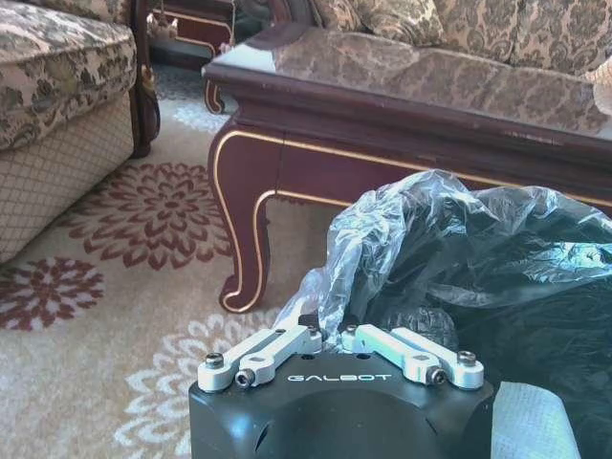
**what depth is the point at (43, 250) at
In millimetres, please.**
871 mm

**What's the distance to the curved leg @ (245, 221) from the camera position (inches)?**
27.0 in

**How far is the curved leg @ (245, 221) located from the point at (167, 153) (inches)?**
33.5 in

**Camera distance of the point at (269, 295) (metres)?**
0.876 m

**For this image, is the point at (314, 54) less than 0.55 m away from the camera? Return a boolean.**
false

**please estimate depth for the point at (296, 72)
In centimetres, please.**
55.4 cm

